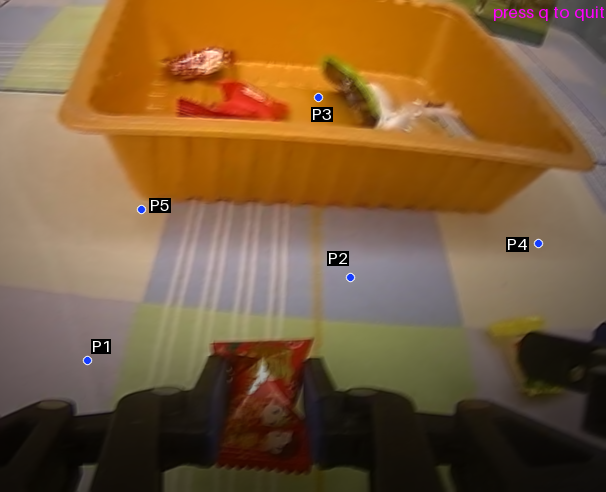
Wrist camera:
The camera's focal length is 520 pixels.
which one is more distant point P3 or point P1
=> Point P3 is farther.
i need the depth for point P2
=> About 10.0 inches from the camera.
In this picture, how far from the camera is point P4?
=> 11.8 inches.
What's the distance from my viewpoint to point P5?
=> About 10.2 inches from the camera.
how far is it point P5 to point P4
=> About 9.2 inches.
